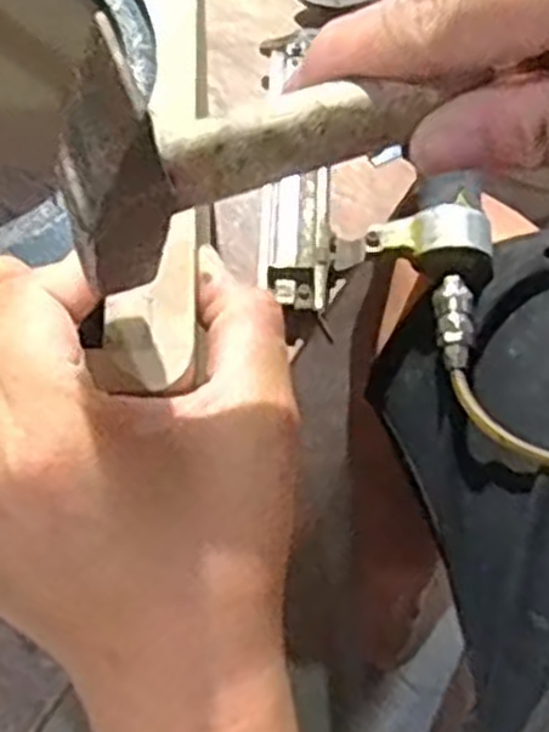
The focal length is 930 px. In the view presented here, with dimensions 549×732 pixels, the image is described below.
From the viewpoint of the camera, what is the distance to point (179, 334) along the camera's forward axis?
0.859 feet

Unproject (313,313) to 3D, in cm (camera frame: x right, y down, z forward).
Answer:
(2.4, -3.3, 57.4)

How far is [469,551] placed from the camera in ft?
1.839

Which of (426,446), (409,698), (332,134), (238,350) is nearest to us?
(332,134)

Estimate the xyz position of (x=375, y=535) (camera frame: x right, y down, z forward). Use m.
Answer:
(0.092, 0.152, 0.874)

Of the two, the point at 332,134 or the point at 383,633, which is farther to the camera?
the point at 383,633

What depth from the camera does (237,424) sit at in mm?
257

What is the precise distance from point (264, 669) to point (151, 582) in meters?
0.043

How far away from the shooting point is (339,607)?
1007mm

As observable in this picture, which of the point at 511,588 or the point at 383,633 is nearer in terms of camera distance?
the point at 511,588

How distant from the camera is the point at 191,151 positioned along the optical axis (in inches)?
7.91

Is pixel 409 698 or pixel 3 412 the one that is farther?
pixel 409 698

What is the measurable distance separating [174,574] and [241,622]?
0.025m

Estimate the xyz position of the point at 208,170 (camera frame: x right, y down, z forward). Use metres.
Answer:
(-0.015, -0.044, 0.204)

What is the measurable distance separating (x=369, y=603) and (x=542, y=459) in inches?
20.14

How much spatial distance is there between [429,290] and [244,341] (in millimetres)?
331

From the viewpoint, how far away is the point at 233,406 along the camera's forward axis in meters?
0.258

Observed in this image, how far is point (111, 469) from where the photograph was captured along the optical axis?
0.757 ft

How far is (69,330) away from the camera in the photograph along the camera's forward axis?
0.243 m

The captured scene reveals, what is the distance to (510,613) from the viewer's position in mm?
527

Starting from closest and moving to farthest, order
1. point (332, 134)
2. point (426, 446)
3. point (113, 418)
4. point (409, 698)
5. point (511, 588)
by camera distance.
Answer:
point (332, 134) < point (113, 418) < point (511, 588) < point (426, 446) < point (409, 698)

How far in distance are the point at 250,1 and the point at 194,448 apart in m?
0.523
